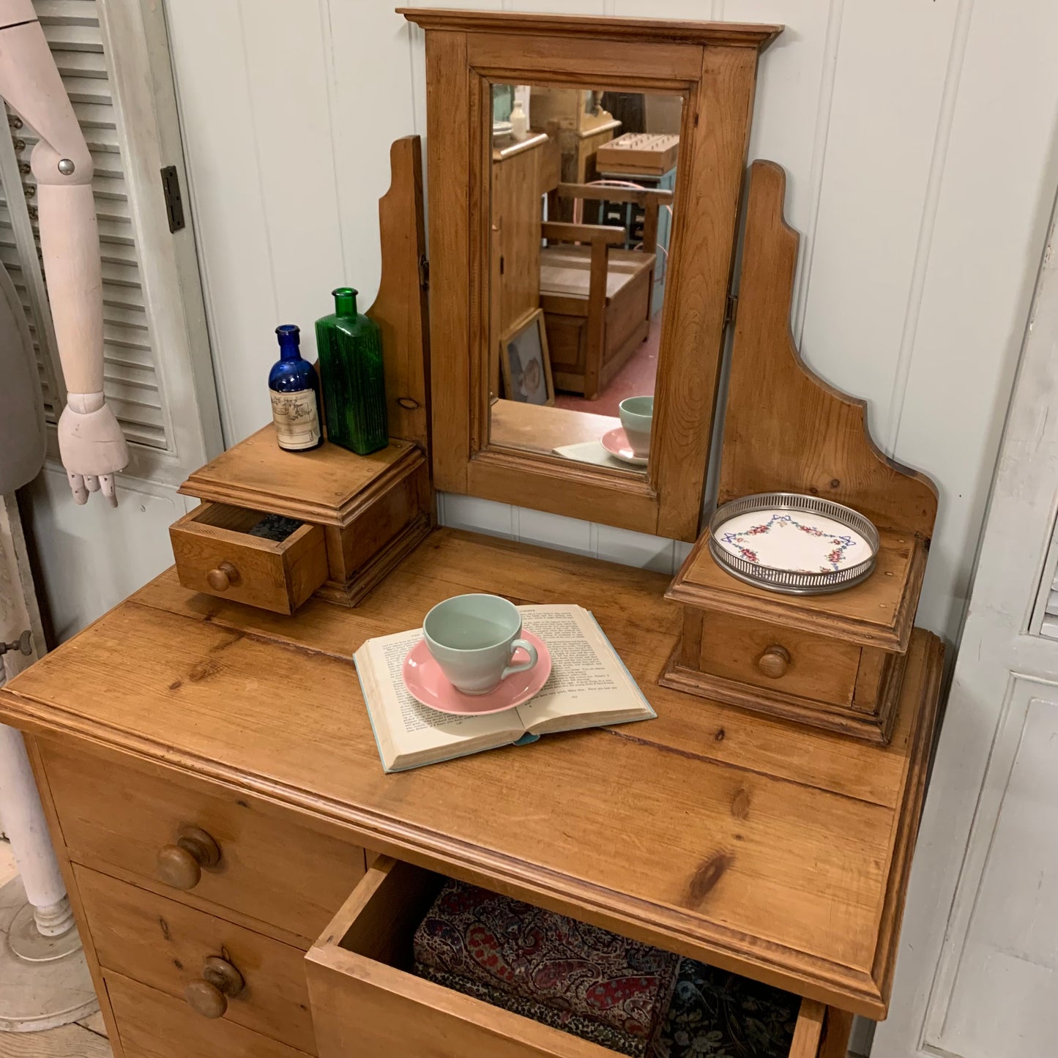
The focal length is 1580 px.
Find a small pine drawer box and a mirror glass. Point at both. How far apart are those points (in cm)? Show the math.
Small pine drawer box: at (320, 512), depth ≈ 160.2 cm
Mirror glass: at (578, 268), depth ≈ 157.4 cm
Gap in the image plane ≈ 35.6 cm
Depth gap = 160.2 - 157.4 = 2.8 cm
Distance = √(gap in the image plane² + depth gap²) = √(35.6² + 2.8²) = 35.7 cm
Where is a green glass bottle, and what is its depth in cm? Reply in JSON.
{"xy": [352, 375], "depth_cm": 167.5}
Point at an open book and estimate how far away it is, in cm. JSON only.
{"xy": [548, 712], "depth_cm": 146.5}
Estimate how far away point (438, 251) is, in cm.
162.9
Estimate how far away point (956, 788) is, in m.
1.610
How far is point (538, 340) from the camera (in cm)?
163.0
